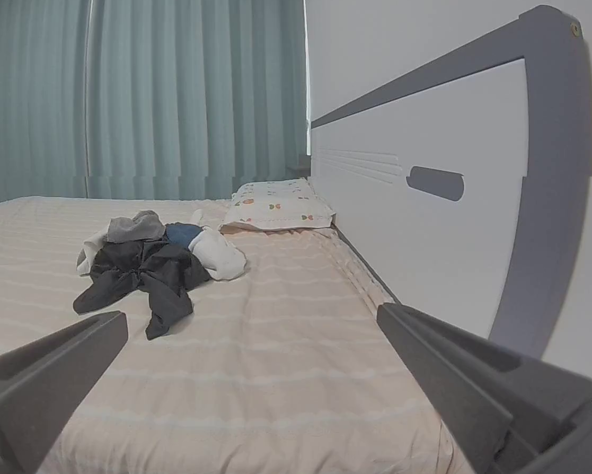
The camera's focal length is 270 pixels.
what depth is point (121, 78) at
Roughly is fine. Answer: 1527 mm
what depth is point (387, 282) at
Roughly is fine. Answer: 590 mm
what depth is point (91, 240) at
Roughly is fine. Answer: 600 mm
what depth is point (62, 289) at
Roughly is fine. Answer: 519 mm
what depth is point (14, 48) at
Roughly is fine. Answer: 1235 mm
